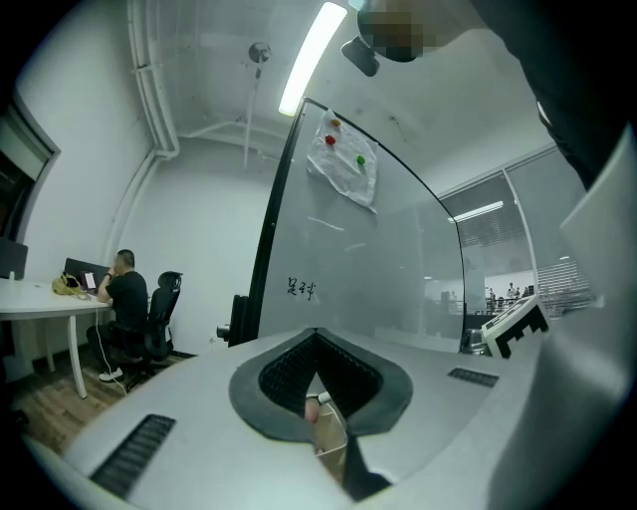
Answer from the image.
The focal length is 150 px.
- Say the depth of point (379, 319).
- 308 millimetres
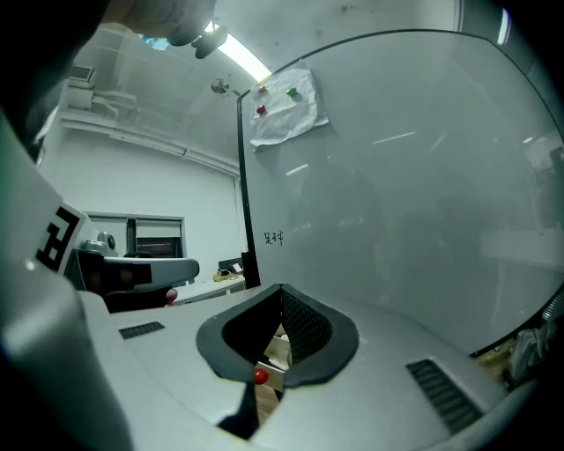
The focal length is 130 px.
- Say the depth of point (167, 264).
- 106 millimetres
